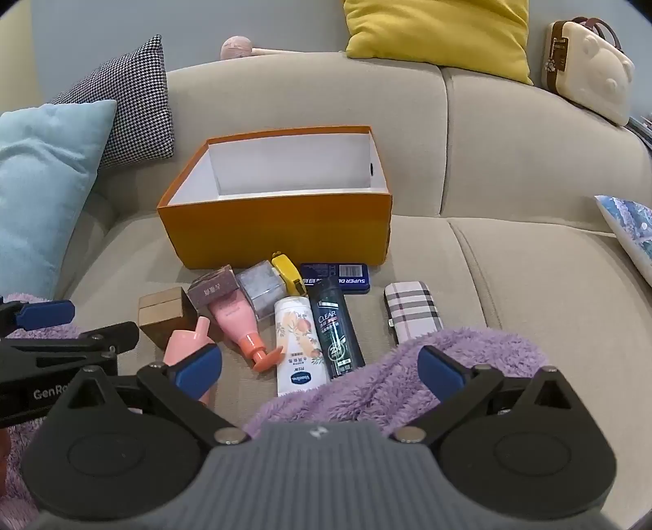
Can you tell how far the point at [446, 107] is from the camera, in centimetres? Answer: approx. 45.6 cm
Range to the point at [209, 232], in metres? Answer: approx. 0.368 m
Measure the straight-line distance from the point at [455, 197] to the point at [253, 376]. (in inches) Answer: approx. 18.2 in
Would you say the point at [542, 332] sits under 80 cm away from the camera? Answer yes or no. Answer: yes
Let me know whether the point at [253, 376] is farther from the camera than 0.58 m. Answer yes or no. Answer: no
